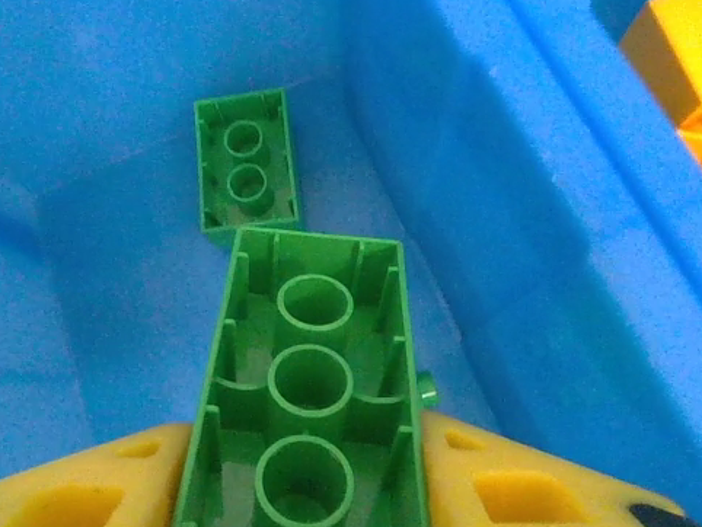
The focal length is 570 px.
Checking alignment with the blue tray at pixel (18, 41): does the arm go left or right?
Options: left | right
left
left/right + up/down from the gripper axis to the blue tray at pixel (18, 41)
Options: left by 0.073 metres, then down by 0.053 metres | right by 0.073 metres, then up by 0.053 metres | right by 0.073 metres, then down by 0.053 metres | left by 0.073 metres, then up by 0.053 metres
left by 0.073 metres, then up by 0.053 metres
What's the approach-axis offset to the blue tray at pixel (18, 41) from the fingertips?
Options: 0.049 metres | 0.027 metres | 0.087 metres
0.087 metres
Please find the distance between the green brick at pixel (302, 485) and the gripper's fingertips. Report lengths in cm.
0.8 centimetres
